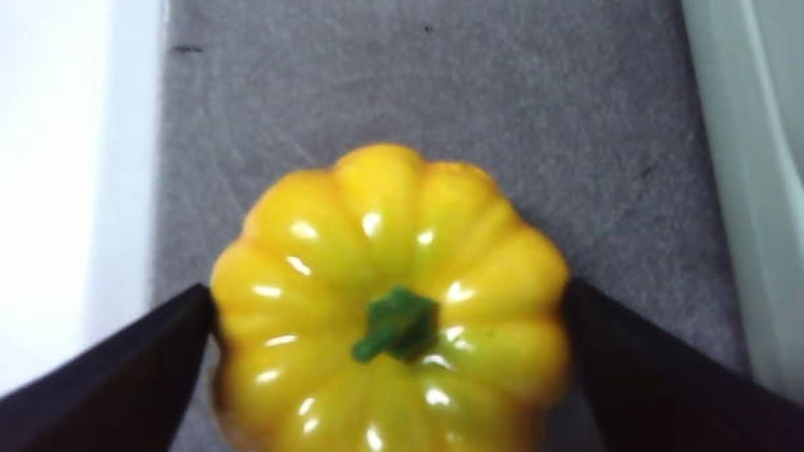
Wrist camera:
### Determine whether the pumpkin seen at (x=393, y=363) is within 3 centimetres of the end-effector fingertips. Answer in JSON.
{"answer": true}

